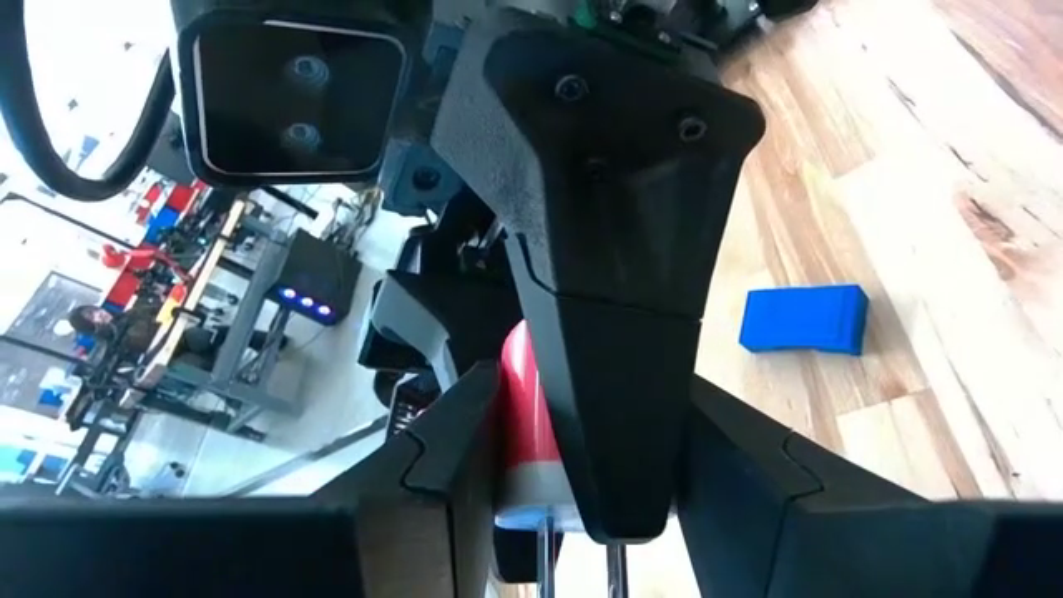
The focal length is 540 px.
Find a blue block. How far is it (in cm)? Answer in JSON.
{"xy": [803, 316], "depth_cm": 29.0}
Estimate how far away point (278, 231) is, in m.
3.804
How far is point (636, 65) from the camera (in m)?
0.089
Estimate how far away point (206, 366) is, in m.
3.211
